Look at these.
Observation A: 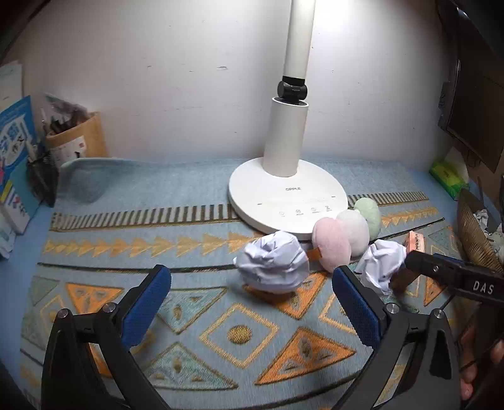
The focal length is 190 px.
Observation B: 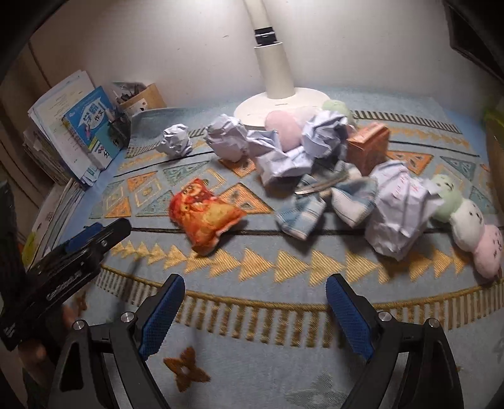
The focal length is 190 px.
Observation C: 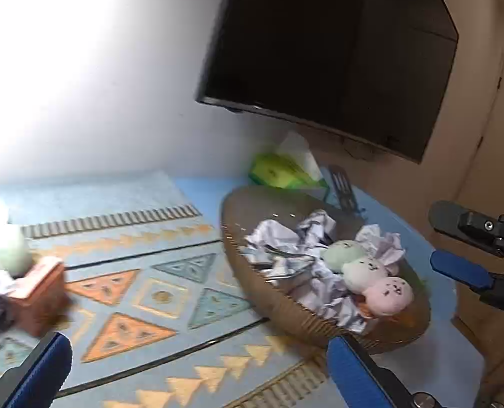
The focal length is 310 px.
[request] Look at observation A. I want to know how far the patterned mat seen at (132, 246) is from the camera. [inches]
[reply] Approximately 6.9 inches.
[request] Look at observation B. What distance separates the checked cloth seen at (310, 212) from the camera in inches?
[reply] Approximately 5.4 inches.
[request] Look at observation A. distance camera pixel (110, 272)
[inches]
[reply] Approximately 5.9 inches.
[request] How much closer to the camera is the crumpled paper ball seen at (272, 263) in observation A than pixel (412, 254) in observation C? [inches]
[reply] 14.3 inches.
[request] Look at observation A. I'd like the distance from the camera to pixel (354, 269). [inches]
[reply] Approximately 6.8 inches.
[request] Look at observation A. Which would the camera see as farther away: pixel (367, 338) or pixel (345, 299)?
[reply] Pixel (345, 299).
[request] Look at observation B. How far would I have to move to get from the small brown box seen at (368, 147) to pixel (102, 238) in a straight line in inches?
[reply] Approximately 9.3 inches.
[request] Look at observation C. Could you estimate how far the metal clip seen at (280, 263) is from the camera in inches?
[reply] Approximately 11.7 inches.
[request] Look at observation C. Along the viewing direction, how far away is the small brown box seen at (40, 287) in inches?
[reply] Approximately 7.1 inches.
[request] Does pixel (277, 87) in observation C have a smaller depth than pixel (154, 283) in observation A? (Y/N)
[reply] N.
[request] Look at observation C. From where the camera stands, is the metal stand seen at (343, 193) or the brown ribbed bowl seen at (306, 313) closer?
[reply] The brown ribbed bowl.
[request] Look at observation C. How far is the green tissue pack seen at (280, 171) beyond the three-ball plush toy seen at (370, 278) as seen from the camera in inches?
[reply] Approximately 11.9 inches.
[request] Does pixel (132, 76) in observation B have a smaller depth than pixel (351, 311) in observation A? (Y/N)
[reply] N.
